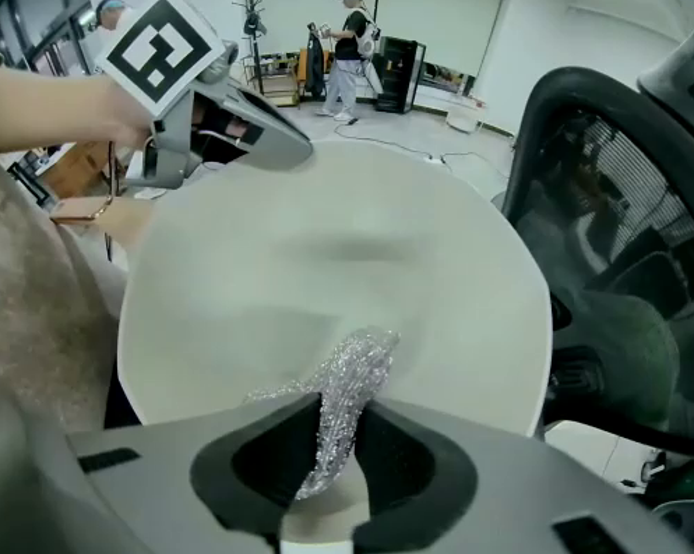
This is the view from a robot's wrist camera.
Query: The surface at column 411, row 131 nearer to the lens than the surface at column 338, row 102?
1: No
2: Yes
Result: 2
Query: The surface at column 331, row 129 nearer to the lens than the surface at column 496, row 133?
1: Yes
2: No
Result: 1
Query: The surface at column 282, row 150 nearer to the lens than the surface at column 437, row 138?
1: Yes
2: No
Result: 1
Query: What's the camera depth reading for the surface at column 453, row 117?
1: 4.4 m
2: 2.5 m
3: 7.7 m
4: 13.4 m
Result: 2
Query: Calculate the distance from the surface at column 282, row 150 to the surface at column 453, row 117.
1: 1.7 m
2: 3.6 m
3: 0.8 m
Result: 2
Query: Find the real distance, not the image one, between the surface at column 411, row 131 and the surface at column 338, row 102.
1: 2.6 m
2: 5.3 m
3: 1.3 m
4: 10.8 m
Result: 3
